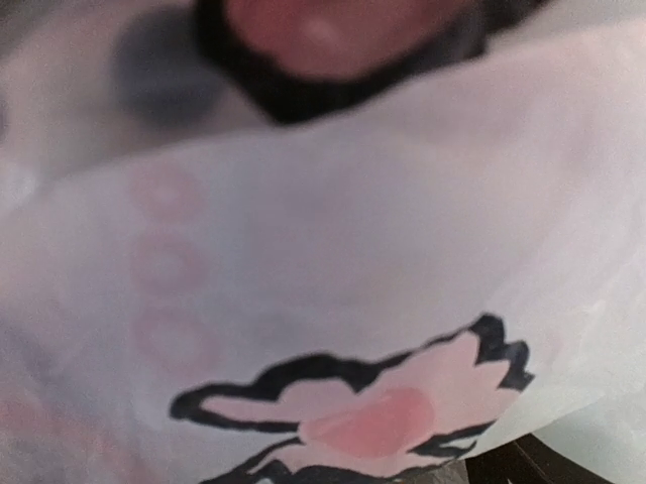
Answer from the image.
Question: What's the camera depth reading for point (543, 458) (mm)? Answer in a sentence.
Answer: Relative to the camera, point (543, 458) sits at a depth of 55 mm.

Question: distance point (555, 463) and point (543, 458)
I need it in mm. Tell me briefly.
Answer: Straight-line distance, point (555, 463) to point (543, 458): 4 mm.

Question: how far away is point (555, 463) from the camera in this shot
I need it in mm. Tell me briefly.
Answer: The image puts point (555, 463) at a depth of 51 mm.

